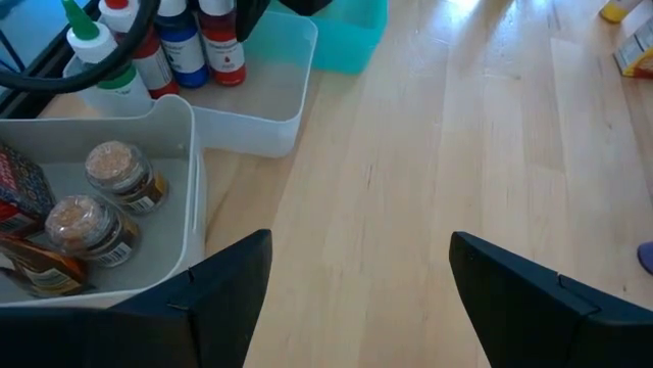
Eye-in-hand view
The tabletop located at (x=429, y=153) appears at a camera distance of 0.34 meters.
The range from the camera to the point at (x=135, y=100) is 0.27 meters.
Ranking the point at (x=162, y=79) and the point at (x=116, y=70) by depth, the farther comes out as the point at (x=162, y=79).
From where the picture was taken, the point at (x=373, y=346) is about 0.25 meters away.
